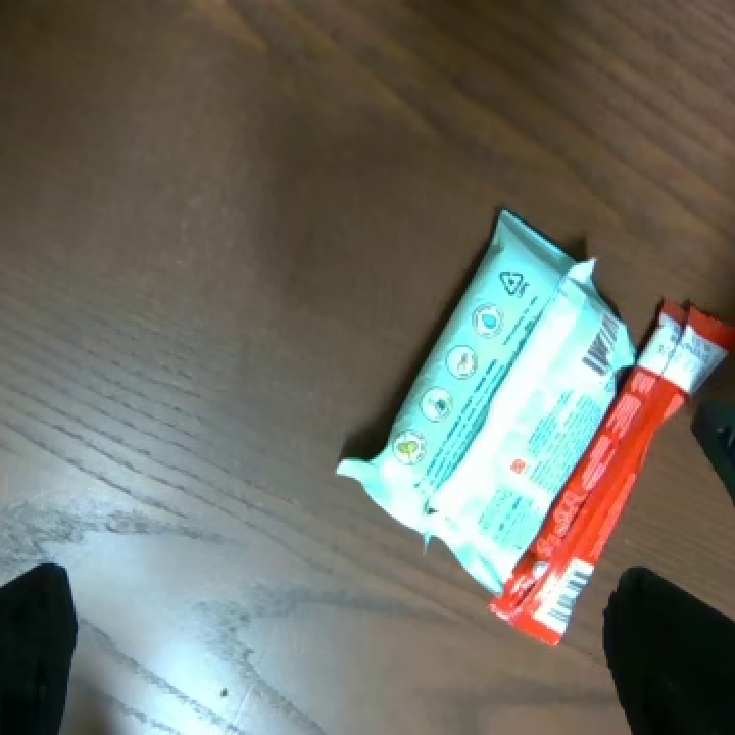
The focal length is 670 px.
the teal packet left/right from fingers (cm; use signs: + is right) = +6.9
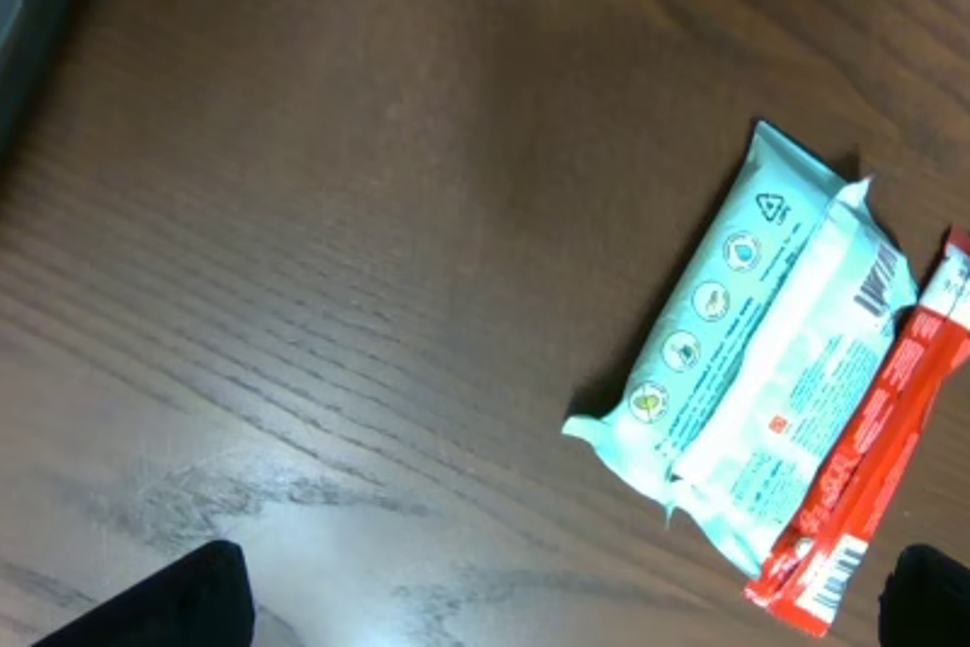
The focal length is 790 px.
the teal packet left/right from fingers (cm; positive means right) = +6.9
